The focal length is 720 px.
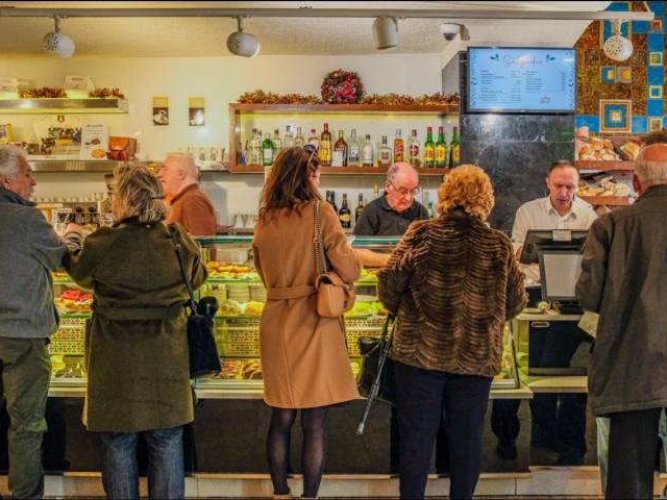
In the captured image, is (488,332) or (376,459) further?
(376,459)

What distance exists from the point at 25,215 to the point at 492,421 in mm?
2461

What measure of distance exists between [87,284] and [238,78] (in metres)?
4.40

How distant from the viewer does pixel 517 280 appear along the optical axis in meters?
3.13

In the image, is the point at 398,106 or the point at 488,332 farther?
the point at 398,106

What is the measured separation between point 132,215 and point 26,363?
0.91m

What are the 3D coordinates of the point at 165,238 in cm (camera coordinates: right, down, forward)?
(-73, -5, 311)

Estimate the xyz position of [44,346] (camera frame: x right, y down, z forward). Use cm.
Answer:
(-136, 45, 339)

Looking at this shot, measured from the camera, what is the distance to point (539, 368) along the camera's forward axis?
379 centimetres

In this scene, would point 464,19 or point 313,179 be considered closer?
point 313,179

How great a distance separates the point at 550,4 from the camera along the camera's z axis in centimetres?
562

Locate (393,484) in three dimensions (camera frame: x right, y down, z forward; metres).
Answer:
(0.31, 1.22, 3.73)

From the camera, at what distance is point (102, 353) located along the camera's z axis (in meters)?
3.13

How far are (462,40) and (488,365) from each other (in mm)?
3786

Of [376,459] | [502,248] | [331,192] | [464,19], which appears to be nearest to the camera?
[502,248]

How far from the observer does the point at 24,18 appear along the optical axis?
5588mm

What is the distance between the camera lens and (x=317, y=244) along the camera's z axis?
10.4 ft

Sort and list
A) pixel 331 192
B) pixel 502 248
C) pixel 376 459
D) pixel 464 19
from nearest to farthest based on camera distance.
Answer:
pixel 502 248 → pixel 376 459 → pixel 464 19 → pixel 331 192

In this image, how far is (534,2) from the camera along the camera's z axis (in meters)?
5.57

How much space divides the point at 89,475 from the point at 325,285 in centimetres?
170

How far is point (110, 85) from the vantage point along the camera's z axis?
23.4 feet

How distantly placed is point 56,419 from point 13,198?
1.18 meters

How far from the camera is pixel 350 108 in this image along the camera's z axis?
661cm
